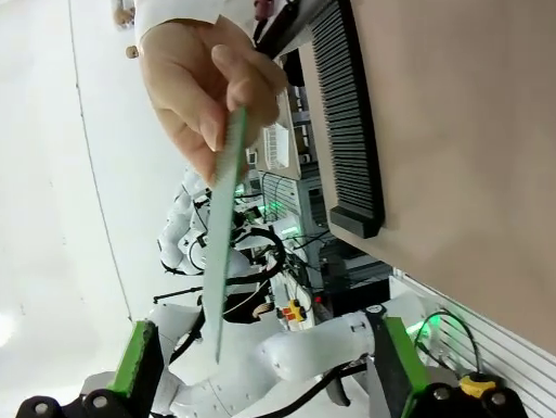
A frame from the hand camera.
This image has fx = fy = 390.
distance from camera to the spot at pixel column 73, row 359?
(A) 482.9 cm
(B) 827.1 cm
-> A
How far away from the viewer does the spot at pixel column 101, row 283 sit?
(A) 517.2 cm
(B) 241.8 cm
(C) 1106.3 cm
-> A
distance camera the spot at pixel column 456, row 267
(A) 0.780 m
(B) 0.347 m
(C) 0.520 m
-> C
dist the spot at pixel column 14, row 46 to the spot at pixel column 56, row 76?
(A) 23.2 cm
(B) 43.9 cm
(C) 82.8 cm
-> C
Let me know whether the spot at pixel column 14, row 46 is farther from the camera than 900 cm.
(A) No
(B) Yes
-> A
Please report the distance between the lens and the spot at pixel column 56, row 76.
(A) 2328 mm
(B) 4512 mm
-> B
